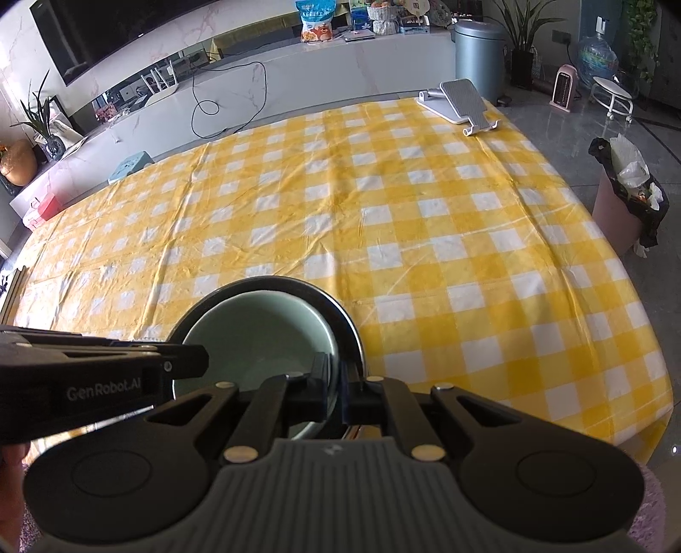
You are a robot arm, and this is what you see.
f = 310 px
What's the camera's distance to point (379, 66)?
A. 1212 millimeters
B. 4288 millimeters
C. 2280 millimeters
A
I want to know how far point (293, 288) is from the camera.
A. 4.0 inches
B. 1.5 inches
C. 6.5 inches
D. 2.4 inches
C
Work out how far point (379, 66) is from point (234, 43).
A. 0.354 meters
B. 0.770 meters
B
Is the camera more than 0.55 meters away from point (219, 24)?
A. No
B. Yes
B
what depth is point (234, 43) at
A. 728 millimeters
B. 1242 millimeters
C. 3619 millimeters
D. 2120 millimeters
B
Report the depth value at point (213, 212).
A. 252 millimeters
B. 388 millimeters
B
